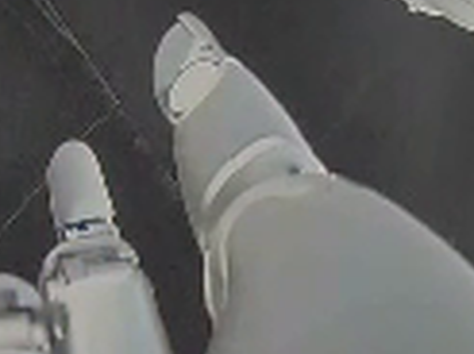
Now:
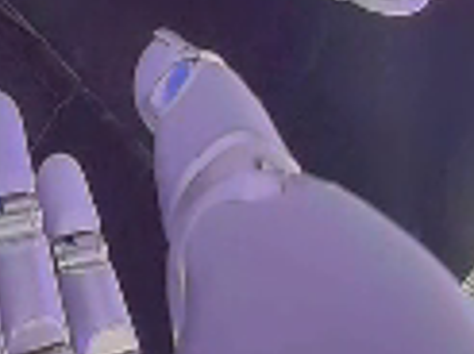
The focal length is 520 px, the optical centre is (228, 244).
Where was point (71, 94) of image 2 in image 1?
[106, 113]
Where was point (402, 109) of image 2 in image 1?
[427, 183]
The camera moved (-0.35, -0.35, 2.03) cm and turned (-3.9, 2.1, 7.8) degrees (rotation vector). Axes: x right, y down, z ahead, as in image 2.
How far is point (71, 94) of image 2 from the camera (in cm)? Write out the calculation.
Same point in image 1: (106, 113)
Lens distortion: too large to triangulate
Depth ≈ 89.4 cm
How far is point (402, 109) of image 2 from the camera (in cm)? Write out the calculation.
Same point in image 1: (427, 183)
Lens distortion: too large to triangulate
Depth ≈ 115.0 cm
